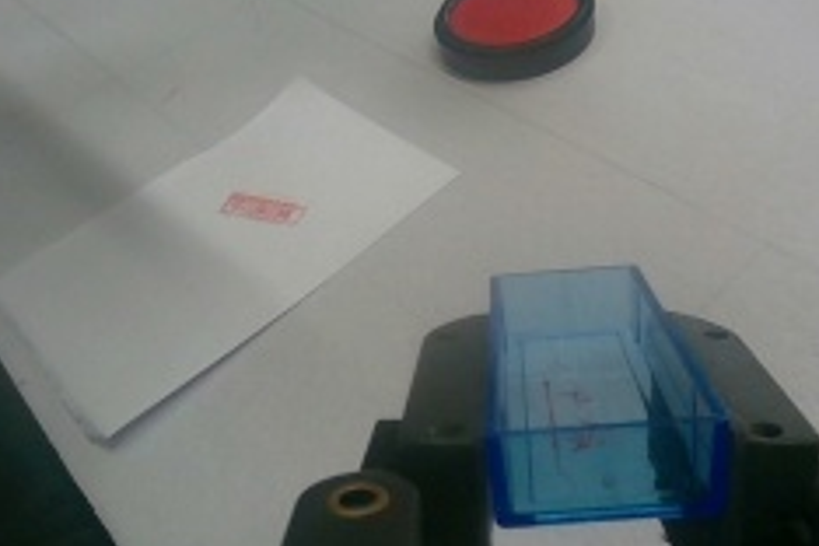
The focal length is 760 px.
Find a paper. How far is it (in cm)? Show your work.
Pixel: (169, 278)
Edges: (46, 364), (376, 127)
Span in the image = √((376 − 46)² + (364 − 127)²) = 406 px
Real span ≈ 14.8 cm
Depth = focal length × real span / span in the image = 760 × 14.8 / 406 = 27.7 cm
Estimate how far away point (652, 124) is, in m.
0.283
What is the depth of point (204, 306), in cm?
26.1
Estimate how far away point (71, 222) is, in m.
0.302
